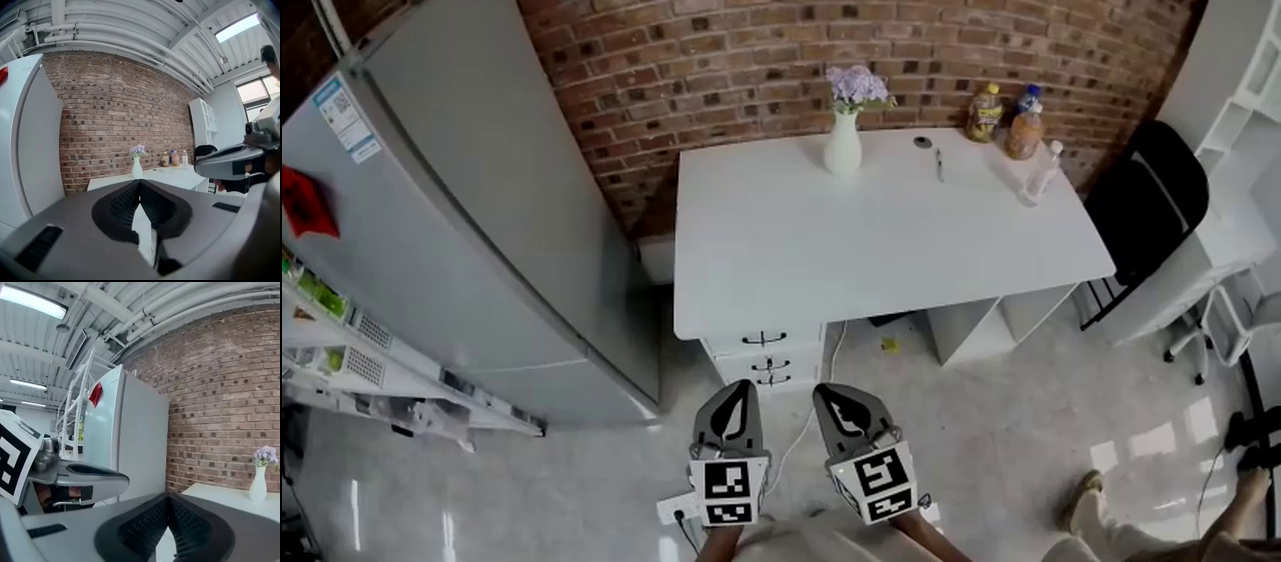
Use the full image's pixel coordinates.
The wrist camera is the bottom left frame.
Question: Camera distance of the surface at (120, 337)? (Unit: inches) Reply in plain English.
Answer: 65.3 inches.

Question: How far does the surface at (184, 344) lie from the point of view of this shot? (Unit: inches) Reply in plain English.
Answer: About 44.0 inches from the camera.

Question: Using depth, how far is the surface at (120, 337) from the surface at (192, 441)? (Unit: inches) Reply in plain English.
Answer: Straight line: 72.1 inches.

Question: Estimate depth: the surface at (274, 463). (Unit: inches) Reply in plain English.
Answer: Maybe 12.5 inches.

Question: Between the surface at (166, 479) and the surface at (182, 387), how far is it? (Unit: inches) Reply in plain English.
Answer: My estimate is 35.5 inches.

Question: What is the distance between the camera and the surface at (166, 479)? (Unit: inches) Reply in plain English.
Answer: It's 38.7 inches away.

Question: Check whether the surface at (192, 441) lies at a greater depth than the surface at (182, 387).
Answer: nope

